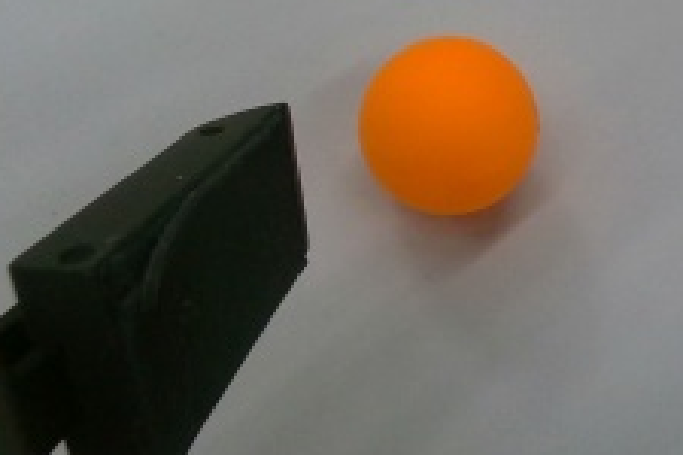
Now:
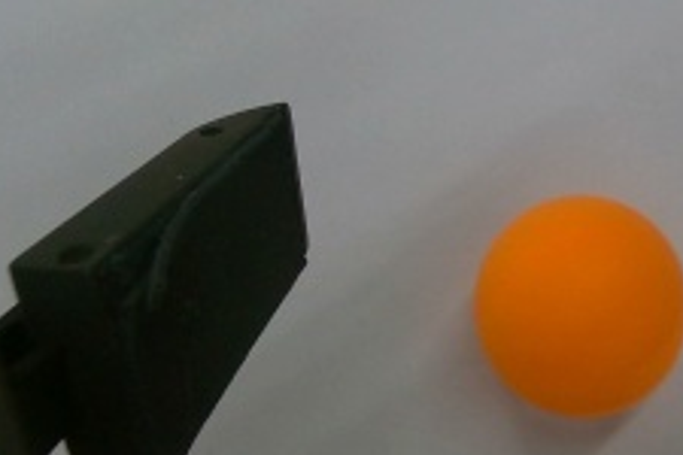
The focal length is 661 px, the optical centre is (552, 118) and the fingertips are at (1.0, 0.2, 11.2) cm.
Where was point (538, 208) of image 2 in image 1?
[416, 50]
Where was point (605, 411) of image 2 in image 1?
[472, 208]
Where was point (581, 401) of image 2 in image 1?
[450, 198]
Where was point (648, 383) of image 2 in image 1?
[510, 186]
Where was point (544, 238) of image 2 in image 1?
[417, 65]
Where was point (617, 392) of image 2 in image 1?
[484, 193]
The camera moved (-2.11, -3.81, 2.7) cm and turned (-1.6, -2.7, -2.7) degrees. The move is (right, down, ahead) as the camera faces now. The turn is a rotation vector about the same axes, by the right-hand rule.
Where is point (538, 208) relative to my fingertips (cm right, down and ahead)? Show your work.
Same point in image 1: (416, 50)
Lens distortion: small
Corrected for the turn = (416, 50) rotated by (1.6, 2.7, 2.7) degrees = (452, 26)
Parallax in y = 26 - 208 = -182 px
Pixels from centre = 26 - 118 = -92 px
Depth = (focal length * move down - pixels from centre * move ahead) / parallax = (661 * (-3.81) - (-92) * 2.7) / (-182) = (-2518.41 - (-248.4)) / (-182) = -2270.01 / (-182) = 12.5 cm
Right of the camera = (x - centre x) * depth / focal length = (538 - 552) * 12.5 / 661 = -0.3 cm
Down from the camera = (y - centre y) * depth / focal length = (208 - 118) * 12.5 / 661 = 1.7 cm
From the fingertips = (right, down, depth) - fingertips = (-0.3, 1.7, 12.5) - (1.0, 0.2, 11.2) = (-1.3, 1.5, 1.3) cm
Would closing now pinch that exact spot? no
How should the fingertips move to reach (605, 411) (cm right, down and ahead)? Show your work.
Same point in image 1: (472, 208)
Lens distortion: small
Corrected for the turn = (472, 208) rotated by (1.6, 2.7, 2.7) degrees = (500, 186)
Parallax in y = 186 - 411 = -225 px
Pixels from centre = 186 - 118 = 68 px
Depth = (focal length * move down - pixels from centre * move ahead) / parallax = (661 * (-3.81) - 68 * 2.7) / (-225) = (-2518.41 - 183.6) / (-225) = -2702.01 / (-225) = 12.0 cm
Right of the camera = (x - centre x) * depth / focal length = (605 - 552) * 12.0 / 661 = 1.0 cm
Down from the camera = (y - centre y) * depth / focal length = (411 - 118) * 12.0 / 661 = 5.3 cm
From the fingertips = (right, down, depth) - fingertips = (1.0, 5.3, 12.0) - (1.0, 0.2, 11.2) = (0.0, 5.1, 0.8) cm
Would closing now pinch that exact spot? no
